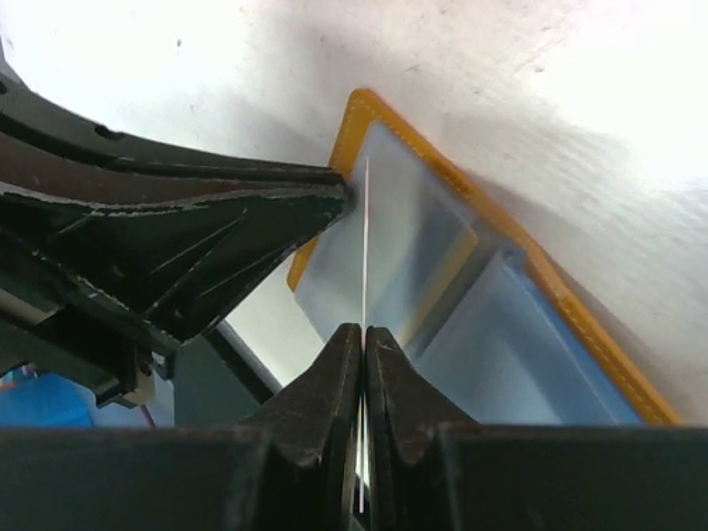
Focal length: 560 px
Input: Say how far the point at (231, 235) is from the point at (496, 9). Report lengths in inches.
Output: Approximately 4.2 inches
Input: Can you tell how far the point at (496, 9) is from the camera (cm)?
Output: Approximately 14.5 centimeters
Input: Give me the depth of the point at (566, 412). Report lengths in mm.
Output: Approximately 151 millimeters
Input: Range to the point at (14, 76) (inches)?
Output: Approximately 22.7 inches
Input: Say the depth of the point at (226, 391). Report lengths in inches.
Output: Approximately 14.1 inches
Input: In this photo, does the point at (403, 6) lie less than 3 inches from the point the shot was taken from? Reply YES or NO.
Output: NO
